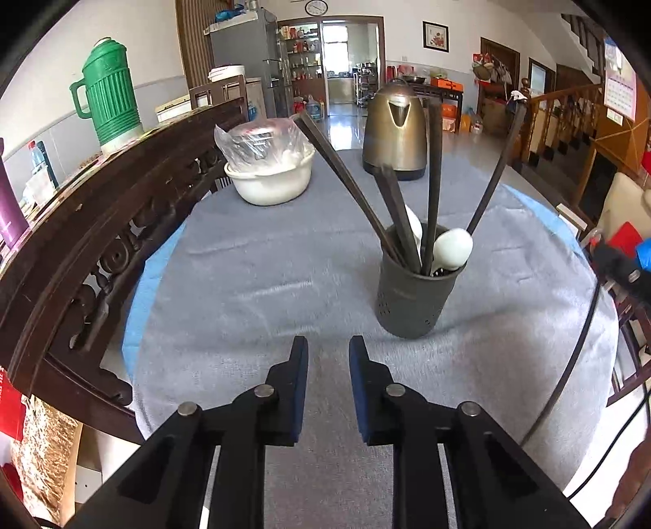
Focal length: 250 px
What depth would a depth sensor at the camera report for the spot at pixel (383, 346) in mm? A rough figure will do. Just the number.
248
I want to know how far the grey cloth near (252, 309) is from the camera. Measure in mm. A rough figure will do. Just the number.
292
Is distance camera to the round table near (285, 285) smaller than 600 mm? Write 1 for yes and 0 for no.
1
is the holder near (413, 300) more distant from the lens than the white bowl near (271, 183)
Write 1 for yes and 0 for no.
0
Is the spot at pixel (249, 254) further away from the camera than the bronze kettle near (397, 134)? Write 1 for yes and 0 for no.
0
